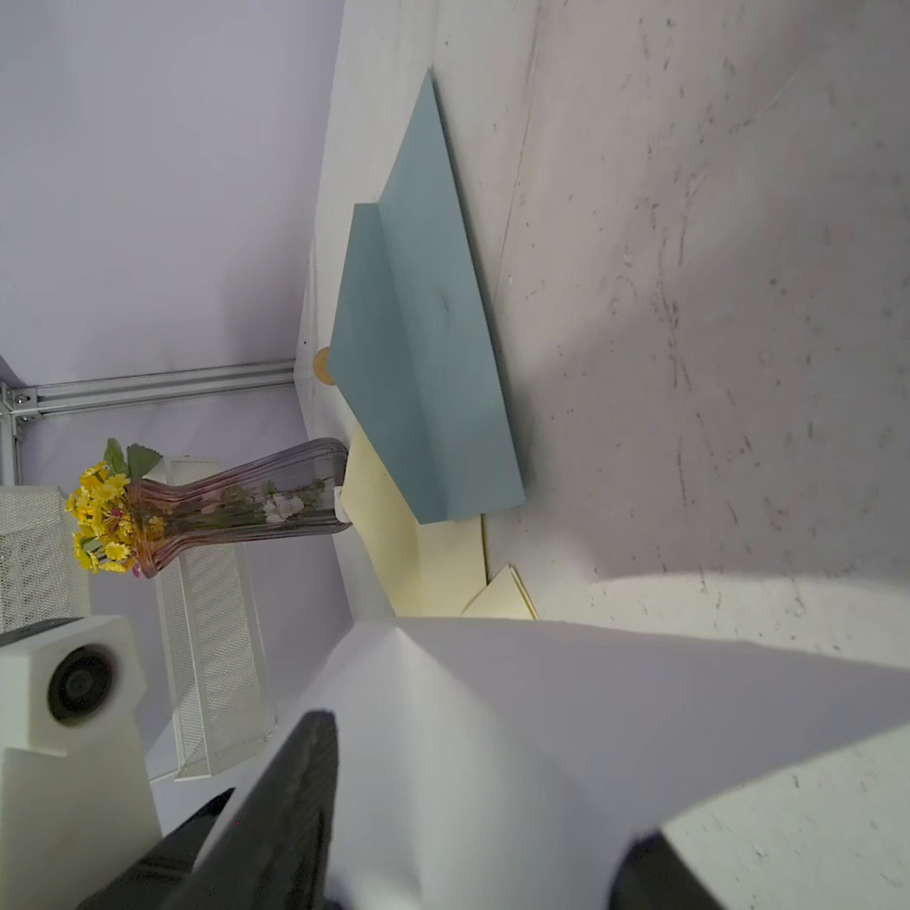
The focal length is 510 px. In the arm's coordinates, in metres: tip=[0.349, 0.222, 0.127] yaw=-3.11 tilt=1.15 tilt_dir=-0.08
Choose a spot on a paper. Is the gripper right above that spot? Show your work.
Paper: at (425, 557)
Going straight down, the gripper lands at: (817, 583)
Offset right in the picture ≈ -0.255 m
Offset up in the picture ≈ -0.138 m (measured in the arm's xy plane; from this camera angle, the point appears above the landing spot)
Picture right, in the arm's axes = (cos(yaw), sin(yaw)) = (cos(-3.11), sin(-3.11)) = (-1.000, -0.032)
Picture up, in the arm's axes = (-sin(yaw), cos(yaw)) = (0.032, -1.000)
Move = offset right * picture right + offset up * picture up = -0.255 * (-1.000, -0.032) + (-0.138) * (0.032, -1.000) = (0.251, 0.146) m
New position = tip + move = (0.349, 0.222) + (0.251, 0.146) = (0.600, 0.368) m
Distance to move = sqrt(0.251^2 + 0.146^2) = 0.290 m
Lined up (within 0.02 m)? 0.290 >= 0.02, so no
